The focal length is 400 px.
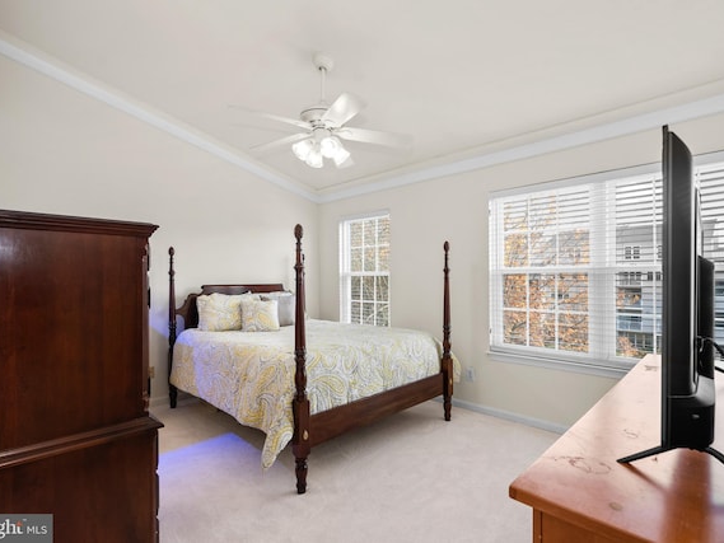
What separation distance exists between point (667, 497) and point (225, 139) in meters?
4.42

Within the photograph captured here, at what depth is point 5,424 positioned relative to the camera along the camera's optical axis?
1144 millimetres

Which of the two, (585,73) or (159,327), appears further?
(159,327)

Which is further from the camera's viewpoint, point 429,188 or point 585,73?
point 429,188

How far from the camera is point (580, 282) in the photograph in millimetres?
3012

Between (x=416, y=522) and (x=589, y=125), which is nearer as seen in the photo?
(x=416, y=522)

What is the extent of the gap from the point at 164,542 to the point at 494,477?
1.83 metres

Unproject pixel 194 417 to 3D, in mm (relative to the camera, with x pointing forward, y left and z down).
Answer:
(3627, 1515, 1324)

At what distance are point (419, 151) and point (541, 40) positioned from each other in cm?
164

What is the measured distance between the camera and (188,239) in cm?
414

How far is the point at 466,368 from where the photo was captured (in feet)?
12.0

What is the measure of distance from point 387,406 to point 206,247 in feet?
8.57

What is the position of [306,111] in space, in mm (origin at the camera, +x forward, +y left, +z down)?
(2316, 323, -932)

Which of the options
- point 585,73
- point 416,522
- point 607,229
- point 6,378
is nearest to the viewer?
point 6,378

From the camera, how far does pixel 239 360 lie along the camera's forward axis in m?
2.78

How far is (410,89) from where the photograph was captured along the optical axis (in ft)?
9.29

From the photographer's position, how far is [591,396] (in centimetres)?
292

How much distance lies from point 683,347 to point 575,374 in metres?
2.49

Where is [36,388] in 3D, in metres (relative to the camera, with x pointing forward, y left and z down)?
(1.19, 0.96, 0.35)

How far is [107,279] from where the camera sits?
134 cm

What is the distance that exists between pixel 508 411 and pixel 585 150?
2195 millimetres

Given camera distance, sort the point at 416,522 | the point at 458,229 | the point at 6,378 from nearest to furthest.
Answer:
the point at 6,378 < the point at 416,522 < the point at 458,229

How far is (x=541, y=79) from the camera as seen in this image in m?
2.50
